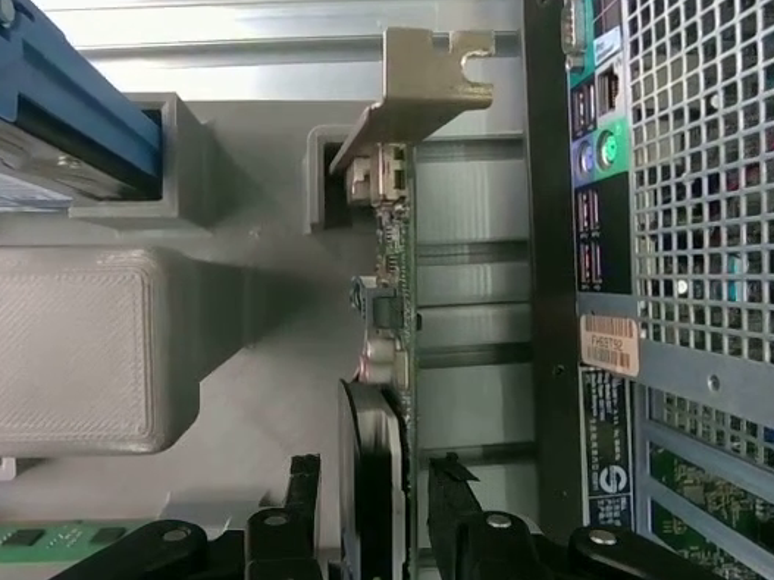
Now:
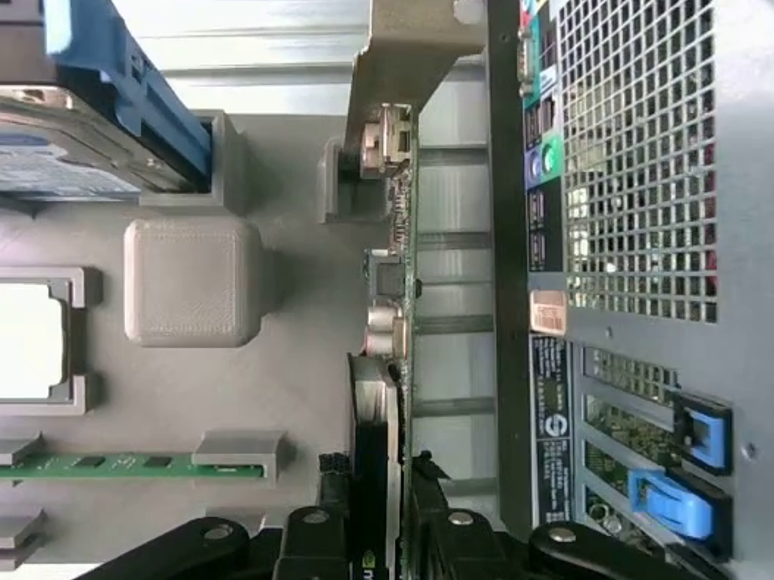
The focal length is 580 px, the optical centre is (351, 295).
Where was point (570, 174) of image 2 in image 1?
[642, 168]
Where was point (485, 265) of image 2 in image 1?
[521, 281]
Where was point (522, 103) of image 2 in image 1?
[567, 81]
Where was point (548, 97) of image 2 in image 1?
[607, 70]
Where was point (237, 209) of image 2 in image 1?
[201, 218]
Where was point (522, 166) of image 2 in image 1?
[567, 160]
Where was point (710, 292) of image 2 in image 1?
out of view
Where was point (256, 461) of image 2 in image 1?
hidden
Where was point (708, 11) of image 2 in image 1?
out of view
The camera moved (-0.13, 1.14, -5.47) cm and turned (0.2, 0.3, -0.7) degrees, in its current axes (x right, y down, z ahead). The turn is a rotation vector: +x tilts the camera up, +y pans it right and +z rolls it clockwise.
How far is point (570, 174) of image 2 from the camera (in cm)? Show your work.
Same point in image 1: (642, 168)
Lens distortion: small
Corrected for the turn = (642, 168) rotated by (-0.2, -0.3, 0.7) degrees = (640, 174)
Disparity in x = 640 - 570 = 70 px
Pixels from centre = 640 - 351 = 289 px
Depth = (focal length · move right - pixels from centre · move ahead) / disparity = (580 · (-0.13) - 289 · (-5.47)) / 70 = (-75.4 - (-1580.83)) / 70 = 1505.43 / 70 = 21.5 cm
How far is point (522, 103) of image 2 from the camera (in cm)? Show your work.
Same point in image 1: (567, 81)
Lens distortion: small
Corrected for the turn = (567, 81) rotated by (-0.2, -0.3, 0.7) degrees = (566, 86)
Disparity in x = 566 - 522 = 44 px
Pixels from centre = 566 - 351 = 215 px
Depth = (focal length · move right - pixels from centre · move ahead) / disparity = (580 · (-0.13) - 215 · (-5.47)) / 44 = (-75.4 - (-1176.05)) / 44 = 1100.65 / 44 = 25.0 cm
